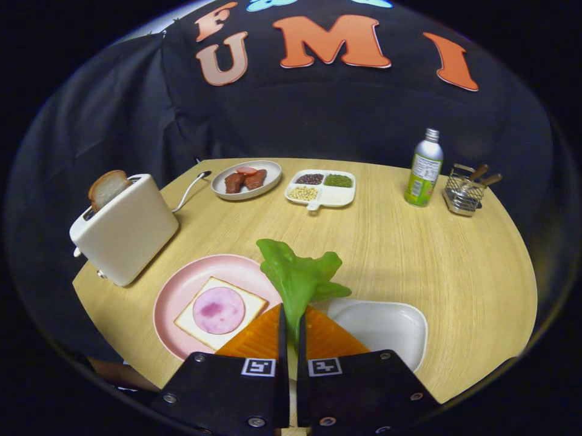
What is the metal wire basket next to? The metal wire basket is next to the bottle.
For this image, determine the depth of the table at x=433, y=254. ~10.5in
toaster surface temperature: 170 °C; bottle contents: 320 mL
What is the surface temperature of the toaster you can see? The toaster's surface temperature is 170 °C.
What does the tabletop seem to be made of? Light-coloured wood
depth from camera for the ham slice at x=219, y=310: ~8.4in
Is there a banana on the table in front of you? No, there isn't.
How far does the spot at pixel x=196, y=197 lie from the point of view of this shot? ~21.2in
